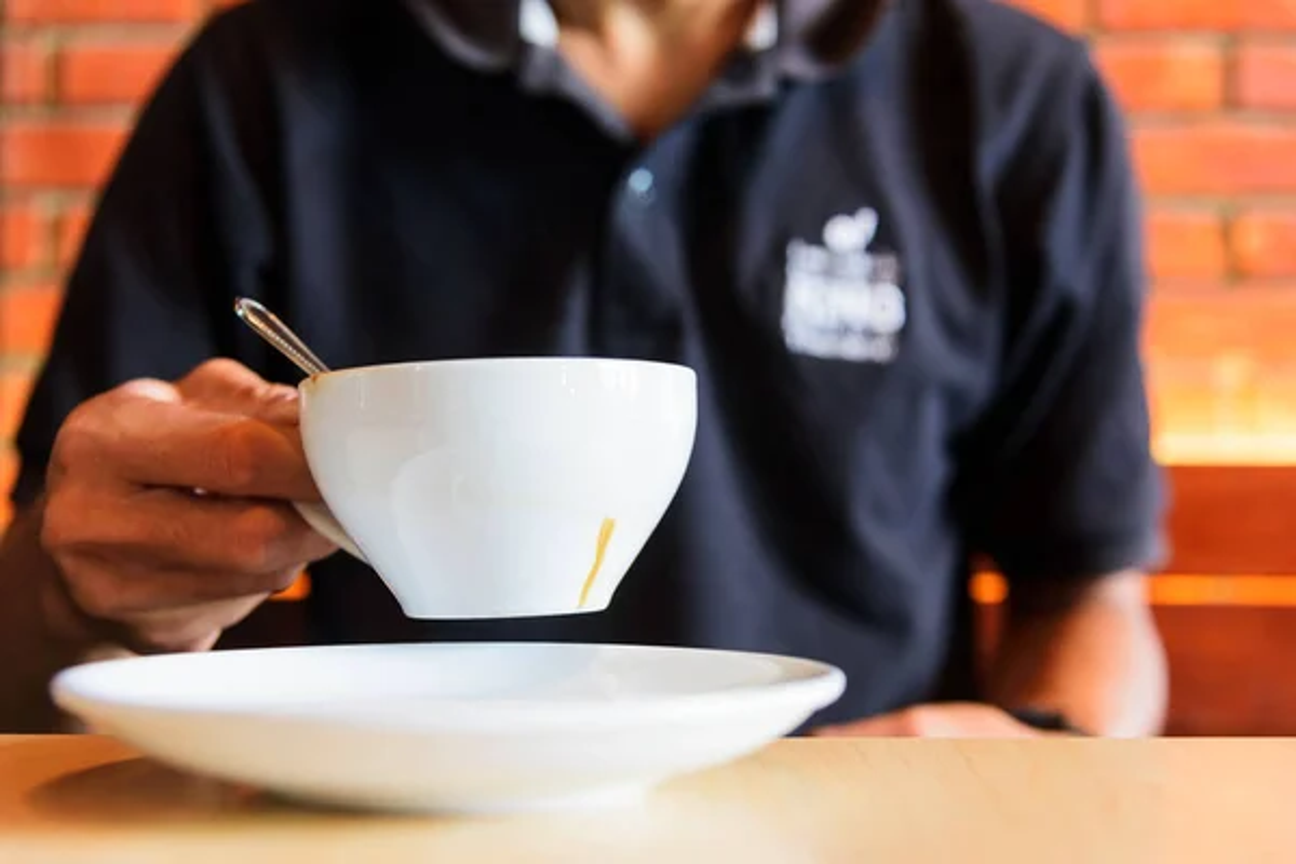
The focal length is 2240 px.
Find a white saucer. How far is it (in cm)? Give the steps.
Location: (448, 716)
Opposite edges: (65, 709), (837, 696)
Apparent size = sqrt((837 - 65)^2 + (709 - 696)^2) = 772 px
Real size ≈ 15.3 cm
Distance = focal length * real size / apparent size = 2240 * 15.3 / 772 = 44.4 cm
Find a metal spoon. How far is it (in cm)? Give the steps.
Location: (279, 335)
Opposite edges: (234, 301), (322, 372)
Apparent size = sqrt((322 - 234)^2 + (372 - 301)^2) = 113 px
Real size ≈ 2.9 cm
Distance = focal length * real size / apparent size = 2240 * 2.9 / 113 = 57.5 cm
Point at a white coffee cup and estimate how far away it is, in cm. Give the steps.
Location: (497, 476)
Opposite edges: (316, 484), (687, 463)
Apparent size = sqrt((687 - 316)^2 + (484 - 463)^2) = 372 px
Real size ≈ 8.2 cm
Distance = focal length * real size / apparent size = 2240 * 8.2 / 372 = 49.4 cm
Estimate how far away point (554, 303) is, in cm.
80.7
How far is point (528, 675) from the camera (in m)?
0.53
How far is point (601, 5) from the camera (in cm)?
85.4
